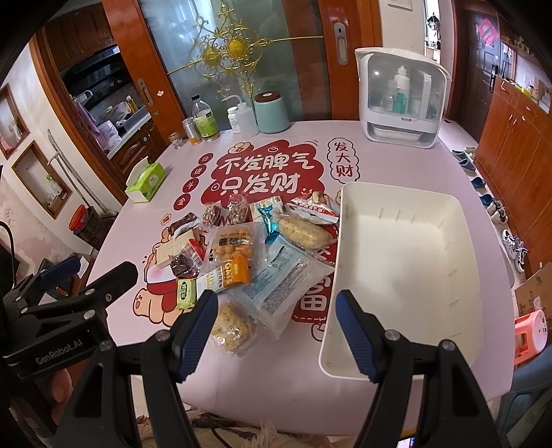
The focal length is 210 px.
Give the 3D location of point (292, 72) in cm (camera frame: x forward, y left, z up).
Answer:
(56.7, -5.6, 57.5)

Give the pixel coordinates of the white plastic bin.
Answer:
[473,276]

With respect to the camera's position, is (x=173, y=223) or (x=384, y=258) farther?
(x=173, y=223)

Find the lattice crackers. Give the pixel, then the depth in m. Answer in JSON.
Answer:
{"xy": [231, 331], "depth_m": 0.302}

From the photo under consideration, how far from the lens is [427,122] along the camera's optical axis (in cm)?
41.1

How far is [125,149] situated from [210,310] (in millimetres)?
1696

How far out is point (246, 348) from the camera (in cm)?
30.7

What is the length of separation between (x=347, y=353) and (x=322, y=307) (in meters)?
0.09

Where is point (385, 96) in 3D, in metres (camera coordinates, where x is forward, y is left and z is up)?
(0.426, -0.300, 0.387)

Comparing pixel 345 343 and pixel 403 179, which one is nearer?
pixel 345 343

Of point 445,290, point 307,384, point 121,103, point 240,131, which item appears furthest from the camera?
point 121,103

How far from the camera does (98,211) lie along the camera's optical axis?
123.8 centimetres

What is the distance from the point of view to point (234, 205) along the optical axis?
455mm

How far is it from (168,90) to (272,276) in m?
0.81

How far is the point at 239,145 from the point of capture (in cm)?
65.5

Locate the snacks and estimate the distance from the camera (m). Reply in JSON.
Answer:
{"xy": [241, 259], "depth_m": 0.346}

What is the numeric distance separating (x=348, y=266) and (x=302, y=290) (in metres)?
0.10

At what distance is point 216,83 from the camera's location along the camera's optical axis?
2.023ft

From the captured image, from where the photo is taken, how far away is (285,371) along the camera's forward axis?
27.6 cm

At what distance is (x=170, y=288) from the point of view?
0.39 m
